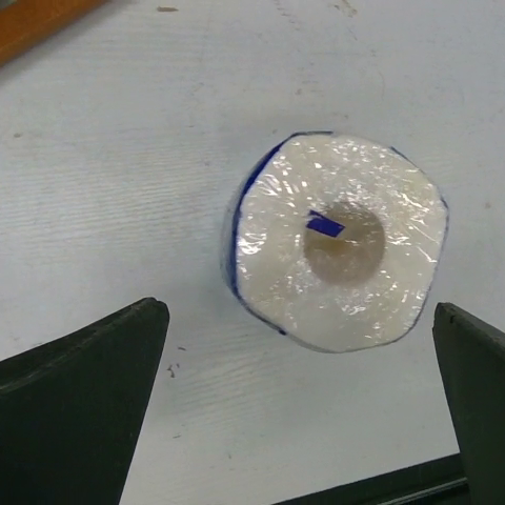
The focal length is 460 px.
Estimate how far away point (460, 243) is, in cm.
35.8
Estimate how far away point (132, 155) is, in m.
0.29
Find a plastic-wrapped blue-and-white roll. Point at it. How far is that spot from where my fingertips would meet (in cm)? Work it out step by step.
Where the fingertips would meet: pixel (297, 310), depth ≈ 14.9 cm
Plastic-wrapped blue-and-white roll: pixel (339, 218), depth ≈ 21.4 cm
Forward = object depth - fingertip depth = 21.4 - 14.9 = 6.5 cm
Right of the fingertips ≈ 1.7 cm
Down from the fingertips ≈ -3.6 cm
Straight-line distance = √(forward² + right² + down²) = √(6.5² + 1.7² + (-3.6)²) = 7.6 cm
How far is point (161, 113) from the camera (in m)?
0.30
